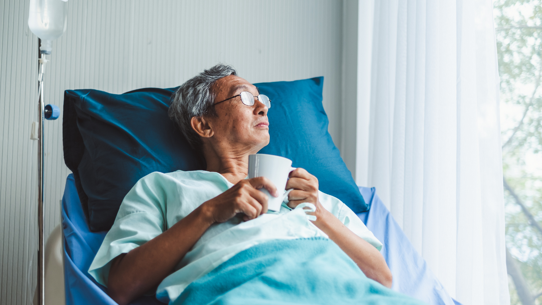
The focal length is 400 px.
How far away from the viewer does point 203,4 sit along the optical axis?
6.67 ft

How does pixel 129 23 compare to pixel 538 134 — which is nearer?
pixel 538 134

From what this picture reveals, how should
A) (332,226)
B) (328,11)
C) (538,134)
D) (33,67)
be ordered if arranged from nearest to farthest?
(332,226) < (538,134) < (33,67) < (328,11)

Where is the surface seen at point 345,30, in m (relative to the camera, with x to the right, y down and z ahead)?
(0.43, -0.70, 2.28)

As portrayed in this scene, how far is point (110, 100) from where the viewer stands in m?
1.48

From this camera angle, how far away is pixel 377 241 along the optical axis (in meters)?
1.16

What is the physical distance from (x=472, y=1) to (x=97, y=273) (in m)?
1.43

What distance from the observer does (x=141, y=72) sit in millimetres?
1951

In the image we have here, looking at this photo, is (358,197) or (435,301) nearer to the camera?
(435,301)

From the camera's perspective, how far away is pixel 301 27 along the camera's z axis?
2219 mm

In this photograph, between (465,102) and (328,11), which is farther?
(328,11)

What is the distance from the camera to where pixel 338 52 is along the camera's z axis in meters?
2.30

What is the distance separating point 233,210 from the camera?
907mm

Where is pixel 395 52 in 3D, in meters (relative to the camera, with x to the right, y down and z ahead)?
(0.58, -0.46, 1.83)

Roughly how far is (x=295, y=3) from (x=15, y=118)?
151 centimetres

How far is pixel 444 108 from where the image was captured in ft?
4.80

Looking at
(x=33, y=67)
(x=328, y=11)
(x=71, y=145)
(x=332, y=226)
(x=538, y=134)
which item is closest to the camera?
(x=332, y=226)

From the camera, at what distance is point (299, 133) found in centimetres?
161

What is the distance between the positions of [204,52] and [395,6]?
0.96 meters

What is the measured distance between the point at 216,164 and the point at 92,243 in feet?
1.51

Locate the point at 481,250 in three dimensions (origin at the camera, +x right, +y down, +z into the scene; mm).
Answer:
(697, 324, 1314)

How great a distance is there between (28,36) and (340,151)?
1.68 metres

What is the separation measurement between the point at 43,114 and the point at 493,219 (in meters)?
1.40
